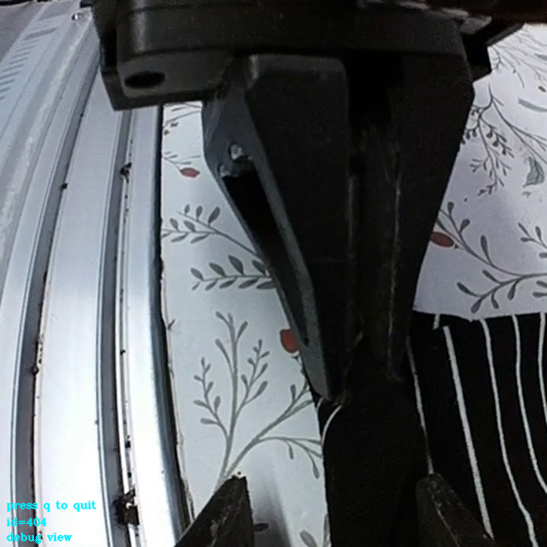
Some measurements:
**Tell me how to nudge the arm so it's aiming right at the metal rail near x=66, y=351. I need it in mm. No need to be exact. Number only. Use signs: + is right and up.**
(-83, 12)

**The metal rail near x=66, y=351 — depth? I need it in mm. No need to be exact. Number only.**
122

